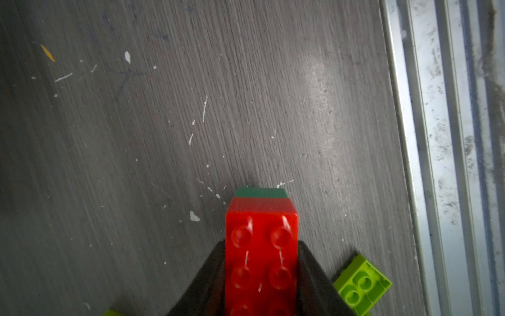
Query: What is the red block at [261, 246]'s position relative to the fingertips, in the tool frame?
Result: 0.2 centimeters to the right, 2.5 centimeters up, 1.5 centimeters back
